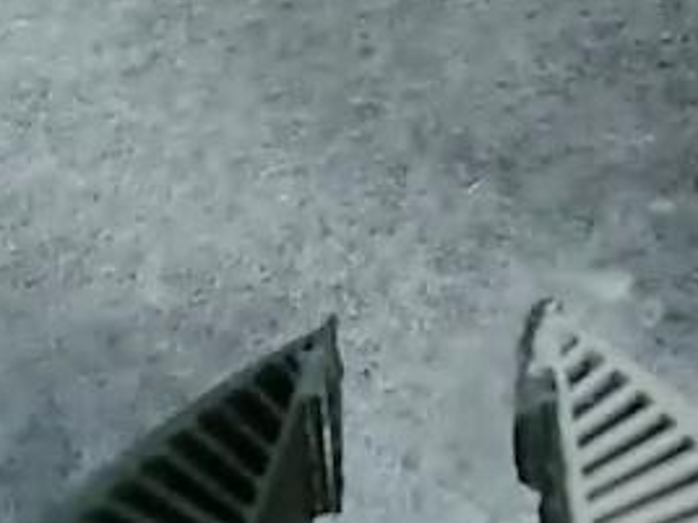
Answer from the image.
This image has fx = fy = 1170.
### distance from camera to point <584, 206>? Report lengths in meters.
around 0.226 m

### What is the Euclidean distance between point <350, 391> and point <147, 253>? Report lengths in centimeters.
around 5.1 cm

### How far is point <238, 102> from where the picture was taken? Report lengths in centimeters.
around 24.8 cm

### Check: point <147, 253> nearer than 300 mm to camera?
yes

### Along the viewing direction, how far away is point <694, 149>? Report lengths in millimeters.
around 229 mm

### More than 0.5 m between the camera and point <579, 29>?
no

